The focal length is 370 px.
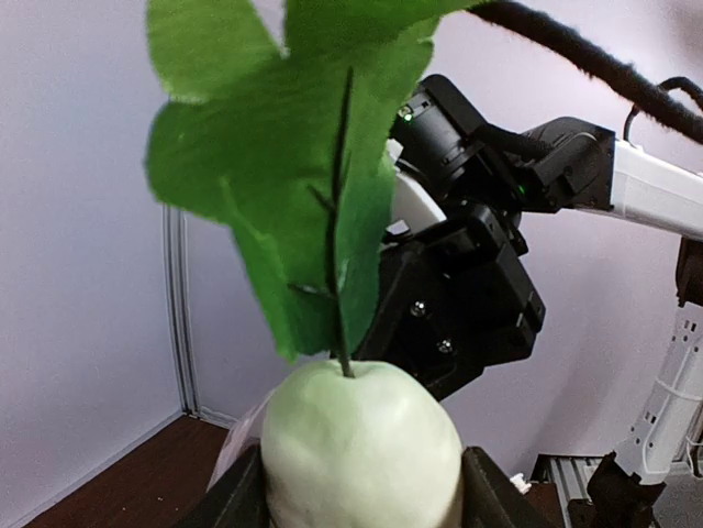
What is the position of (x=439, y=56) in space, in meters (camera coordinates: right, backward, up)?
(0.123, -0.500, 0.340)

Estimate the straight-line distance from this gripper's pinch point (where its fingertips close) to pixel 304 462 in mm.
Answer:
27

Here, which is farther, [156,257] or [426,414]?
[156,257]

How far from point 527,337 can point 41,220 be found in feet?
1.954

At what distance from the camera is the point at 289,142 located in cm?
5.4

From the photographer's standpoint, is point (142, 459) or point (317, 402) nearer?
point (317, 402)

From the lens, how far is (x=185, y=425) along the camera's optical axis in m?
0.621

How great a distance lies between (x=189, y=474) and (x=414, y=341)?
0.530 metres

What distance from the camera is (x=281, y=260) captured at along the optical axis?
67 millimetres

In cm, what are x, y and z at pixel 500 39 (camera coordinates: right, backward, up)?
(21.9, -47.2, 37.1)

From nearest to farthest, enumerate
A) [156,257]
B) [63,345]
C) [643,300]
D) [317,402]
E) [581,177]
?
[317,402]
[581,177]
[63,345]
[643,300]
[156,257]

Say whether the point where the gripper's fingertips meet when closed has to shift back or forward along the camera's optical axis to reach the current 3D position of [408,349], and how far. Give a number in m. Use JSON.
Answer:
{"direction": "forward", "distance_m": 0.068}

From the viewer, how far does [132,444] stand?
536 mm

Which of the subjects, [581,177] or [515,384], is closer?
[581,177]

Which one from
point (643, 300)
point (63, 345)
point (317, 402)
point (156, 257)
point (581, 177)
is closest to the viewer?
point (317, 402)

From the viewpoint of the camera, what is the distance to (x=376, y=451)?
71 millimetres

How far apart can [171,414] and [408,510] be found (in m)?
0.756

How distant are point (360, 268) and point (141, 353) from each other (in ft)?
2.223

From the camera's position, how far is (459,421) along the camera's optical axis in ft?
1.892

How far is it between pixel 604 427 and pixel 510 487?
64.1 centimetres

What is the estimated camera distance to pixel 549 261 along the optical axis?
1.668 feet

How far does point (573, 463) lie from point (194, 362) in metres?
0.759

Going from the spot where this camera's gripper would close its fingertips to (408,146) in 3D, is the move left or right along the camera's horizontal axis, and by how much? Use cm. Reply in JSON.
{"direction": "right", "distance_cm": 2.8}

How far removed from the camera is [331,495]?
2.70 inches

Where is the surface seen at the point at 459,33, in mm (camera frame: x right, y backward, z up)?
(156, -486, 382)

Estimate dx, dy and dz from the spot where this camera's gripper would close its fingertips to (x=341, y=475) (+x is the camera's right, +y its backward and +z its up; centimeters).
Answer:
(-0.5, 2.4, 1.1)

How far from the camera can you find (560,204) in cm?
20.8
